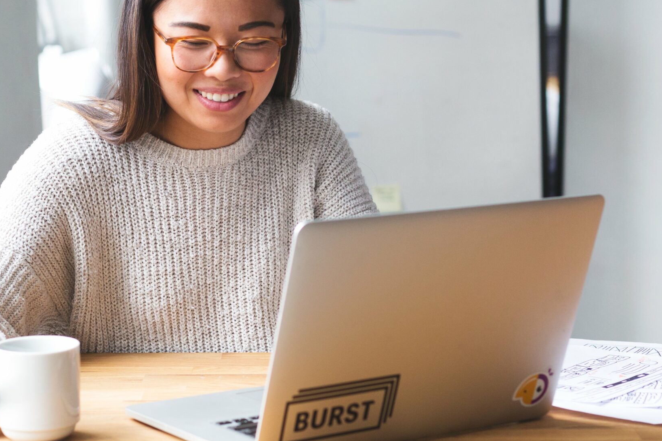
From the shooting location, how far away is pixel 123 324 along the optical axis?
1.41 meters

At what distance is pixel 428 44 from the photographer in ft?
8.11

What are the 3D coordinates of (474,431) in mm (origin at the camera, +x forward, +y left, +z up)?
(879, -138, -203)

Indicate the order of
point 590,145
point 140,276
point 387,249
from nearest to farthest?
point 387,249 → point 140,276 → point 590,145

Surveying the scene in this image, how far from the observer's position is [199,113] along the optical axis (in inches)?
53.3

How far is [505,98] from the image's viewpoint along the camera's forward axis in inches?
98.8

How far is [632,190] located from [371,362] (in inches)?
81.1

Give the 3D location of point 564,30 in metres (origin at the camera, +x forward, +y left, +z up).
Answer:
(2.55, -0.65, 0.54)

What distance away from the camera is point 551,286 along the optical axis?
33.3 inches

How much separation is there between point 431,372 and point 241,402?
0.23 metres

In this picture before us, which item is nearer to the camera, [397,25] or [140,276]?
[140,276]

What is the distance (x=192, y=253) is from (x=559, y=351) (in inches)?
27.6

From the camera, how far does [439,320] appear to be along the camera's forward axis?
2.55 ft

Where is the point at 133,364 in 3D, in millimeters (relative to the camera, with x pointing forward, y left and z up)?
(1132, 253, -184)

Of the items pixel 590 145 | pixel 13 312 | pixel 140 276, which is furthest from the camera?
pixel 590 145

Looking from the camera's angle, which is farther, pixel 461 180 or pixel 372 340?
pixel 461 180

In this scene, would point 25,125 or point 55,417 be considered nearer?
point 55,417

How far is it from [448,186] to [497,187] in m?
0.14

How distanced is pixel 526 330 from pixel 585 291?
1.90 m

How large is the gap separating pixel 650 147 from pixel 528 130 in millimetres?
374

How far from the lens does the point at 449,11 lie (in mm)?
2463

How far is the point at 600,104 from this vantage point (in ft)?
8.52

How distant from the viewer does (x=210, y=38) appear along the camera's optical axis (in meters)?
1.30
